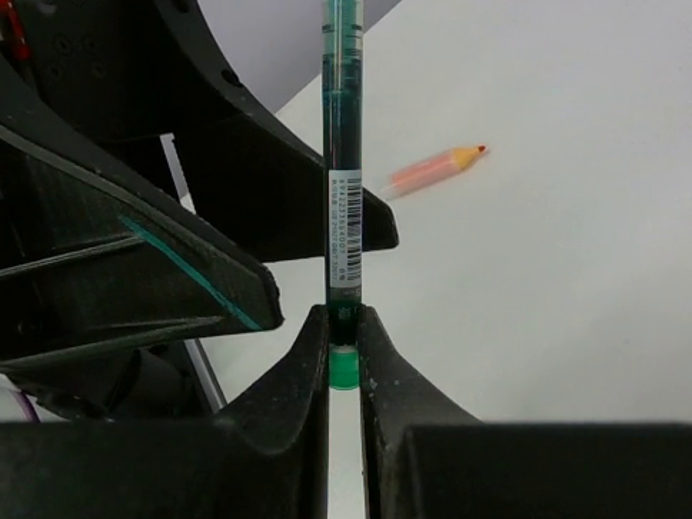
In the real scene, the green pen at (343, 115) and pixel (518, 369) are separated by 11.3 inches, point to point.
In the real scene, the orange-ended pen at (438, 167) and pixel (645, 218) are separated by 6.9 inches, point to point.
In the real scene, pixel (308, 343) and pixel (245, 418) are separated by 1.5 inches, point to point.
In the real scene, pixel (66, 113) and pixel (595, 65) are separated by 17.7 inches, point to point.
